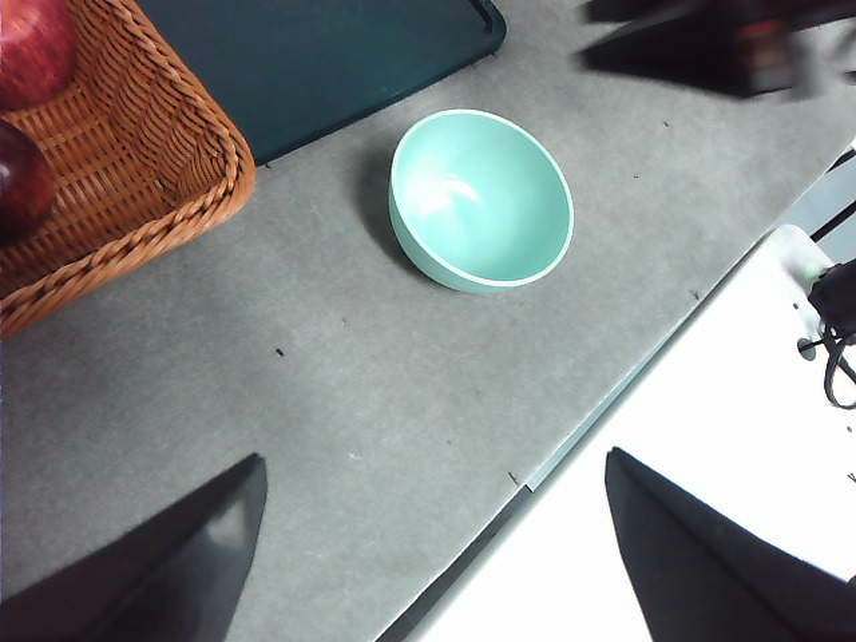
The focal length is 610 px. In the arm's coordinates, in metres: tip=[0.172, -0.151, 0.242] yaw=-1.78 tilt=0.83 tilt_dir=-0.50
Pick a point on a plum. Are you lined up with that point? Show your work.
Plum: at (22, 177)
Going straight down, the gripper lands at: (314, 550)
Offset right in the image ≈ -0.150 m
Offset up in the image ≈ 0.148 m
Image right, in the arm's axes = (cos(yaw), sin(yaw)) = (cos(-1.78), sin(-1.78)) = (-0.208, -0.978)
Image up, in the arm's axes = (-sin(yaw), cos(yaw)) = (0.978, -0.208)
Move = offset right * image right + offset up * image up = -0.150 * (-0.208, -0.978) + 0.148 * (0.978, -0.208) = (0.176, 0.116) m
Target = tip + move = (0.172, -0.151) + (0.176, 0.116) = (0.348, -0.035) m
Distance to move = sqrt(0.176^2 + 0.116^2) = 0.211 m
Lined up (within 0.02 m)? 0.211 >= 0.02, so no
